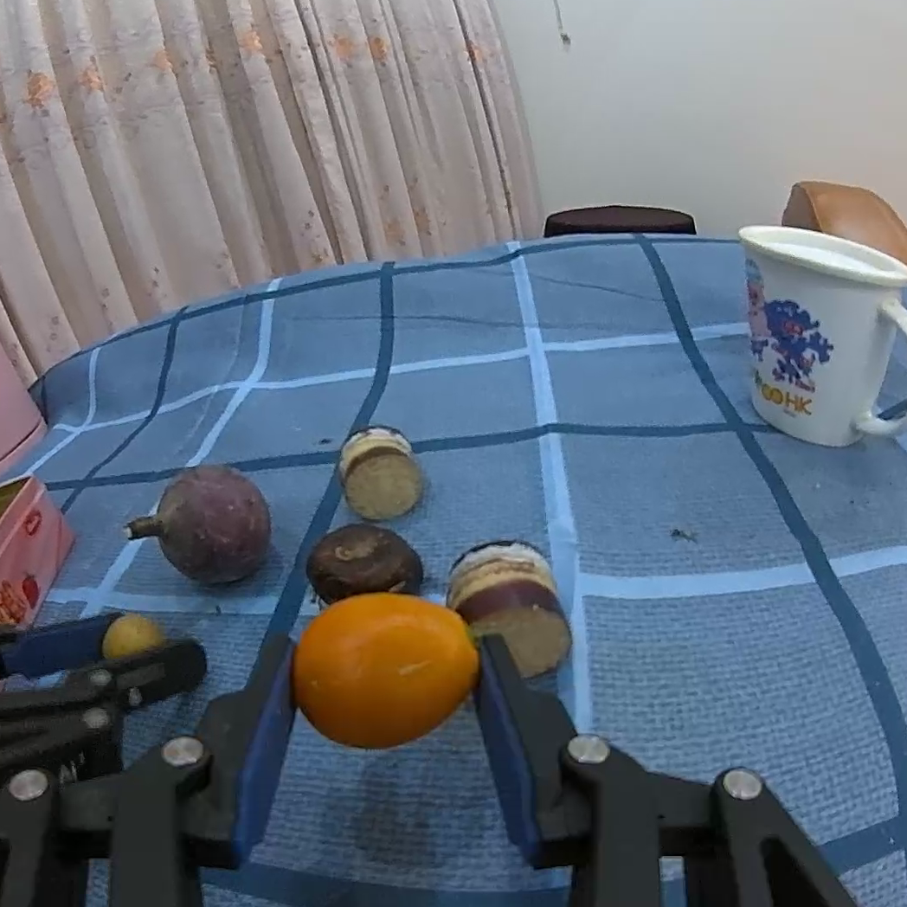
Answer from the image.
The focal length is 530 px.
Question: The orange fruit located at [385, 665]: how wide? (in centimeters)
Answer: 3.9 cm

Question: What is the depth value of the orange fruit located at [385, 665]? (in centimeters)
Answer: 10.2 cm

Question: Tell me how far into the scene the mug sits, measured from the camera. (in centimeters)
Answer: 17.6 cm

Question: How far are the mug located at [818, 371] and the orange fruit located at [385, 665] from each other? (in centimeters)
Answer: 23.5 cm

